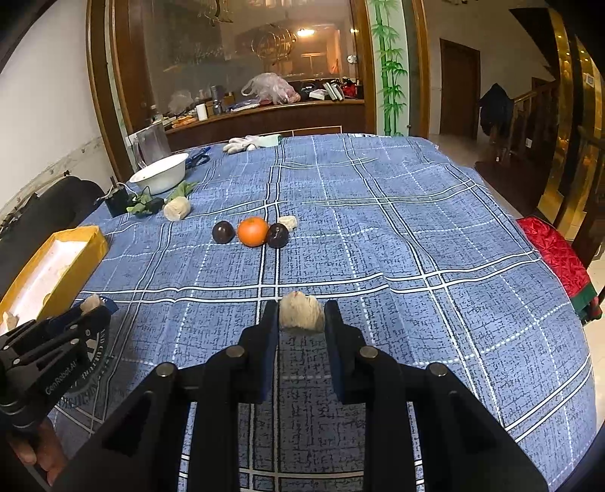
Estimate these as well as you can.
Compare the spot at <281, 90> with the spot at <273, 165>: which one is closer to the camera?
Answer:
the spot at <273, 165>
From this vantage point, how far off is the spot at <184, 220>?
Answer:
12.6 inches
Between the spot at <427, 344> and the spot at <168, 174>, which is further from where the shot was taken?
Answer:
the spot at <168, 174>
